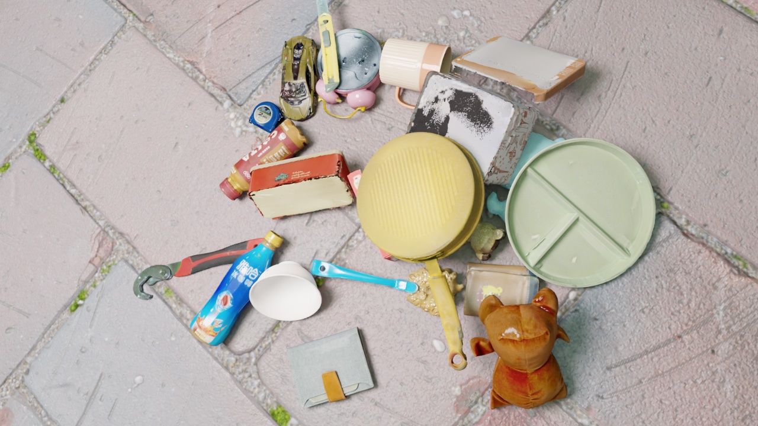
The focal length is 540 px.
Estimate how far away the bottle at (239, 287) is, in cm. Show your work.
Opposite edges: (278, 234), (200, 340)
Physical size parallel to the image plane ≈ 22.8 cm
Apparent size = √((278 − 200)² + (340 − 234)²) = 132 px
Depth = focal length × physical size / apparent size = 540 × 22.8 / 132 = 93.3 cm
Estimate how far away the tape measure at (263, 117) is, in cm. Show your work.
Opposite edges: (253, 108), (280, 122)
Physical size parallel to the image plane ≈ 5.6 cm
Apparent size = √((280 − 253)² + (122 − 108)²) = 30 px
Depth = focal length × physical size / apparent size = 540 × 5.6 / 30 = 100.8 cm
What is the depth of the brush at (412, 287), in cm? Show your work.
Opposite edges: (312, 274), (463, 285)
Physical size parallel to the image plane ≈ 25.0 cm
Apparent size = √((463 − 312)² + (285 − 274)²) = 151 px
Depth = focal length × physical size / apparent size = 540 × 25.0 / 151 = 89.4 cm
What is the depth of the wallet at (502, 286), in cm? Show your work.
Opposite edges: (464, 289), (538, 289)
Physical size parallel to the image plane ≈ 11.8 cm
Apparent size = 538 − 464 = 74 px
Depth = focal length × physical size / apparent size = 540 × 11.8 / 74 = 86.1 cm
